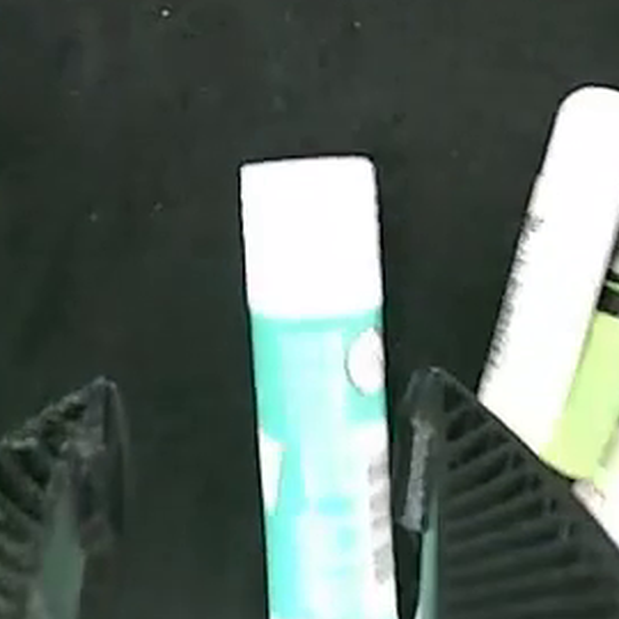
Would the white cap at pixel x=310, y=209 go between two walls 0.9 centimetres apart? Write 1 for yes and 0 for no.
Answer: 0
camera to the white cap at pixel x=310, y=209 distance pls
Reply in plain English.
Answer: Depth: 14.8 centimetres.
